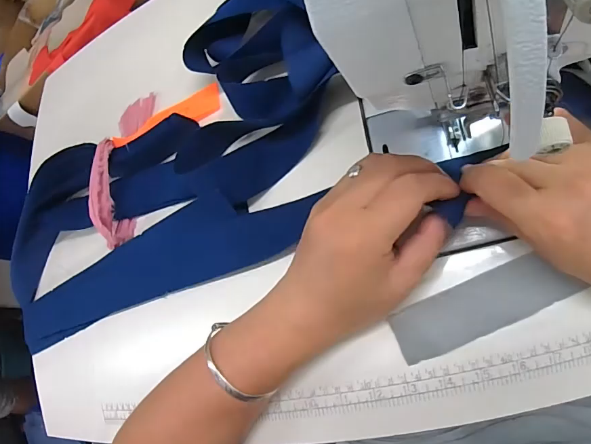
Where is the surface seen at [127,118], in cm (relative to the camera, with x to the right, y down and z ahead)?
(-19.8, -11.7, 44.2)

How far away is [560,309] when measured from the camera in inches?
8.94

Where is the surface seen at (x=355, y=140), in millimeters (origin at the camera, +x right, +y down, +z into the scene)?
(45, -63, 316)

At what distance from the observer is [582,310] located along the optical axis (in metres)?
0.220

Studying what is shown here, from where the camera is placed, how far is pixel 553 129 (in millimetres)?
140

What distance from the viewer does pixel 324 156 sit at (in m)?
0.324

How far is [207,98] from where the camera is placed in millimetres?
391

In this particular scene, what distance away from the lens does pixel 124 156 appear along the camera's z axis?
37.6cm

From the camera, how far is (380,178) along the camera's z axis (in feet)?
0.715

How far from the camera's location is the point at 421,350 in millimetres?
265

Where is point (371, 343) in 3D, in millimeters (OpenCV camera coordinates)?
(52, 85, 279)

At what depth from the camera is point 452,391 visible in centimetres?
25.1
